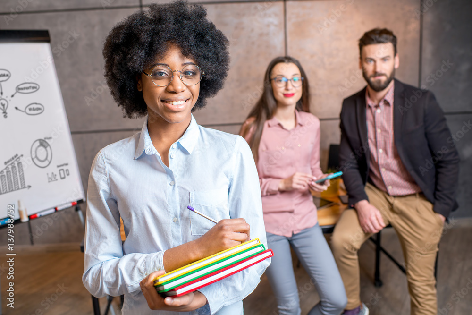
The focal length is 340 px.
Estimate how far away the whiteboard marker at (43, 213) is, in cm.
232.8
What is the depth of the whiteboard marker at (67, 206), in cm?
244.7
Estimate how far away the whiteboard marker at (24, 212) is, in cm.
219.3
